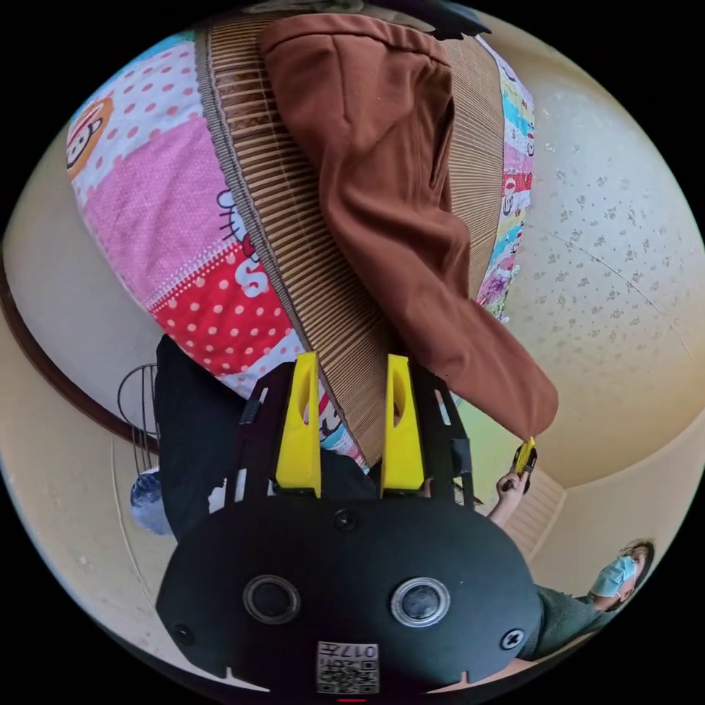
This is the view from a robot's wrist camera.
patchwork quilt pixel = (x=183, y=241)
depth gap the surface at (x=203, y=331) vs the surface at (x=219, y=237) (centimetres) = 3.1
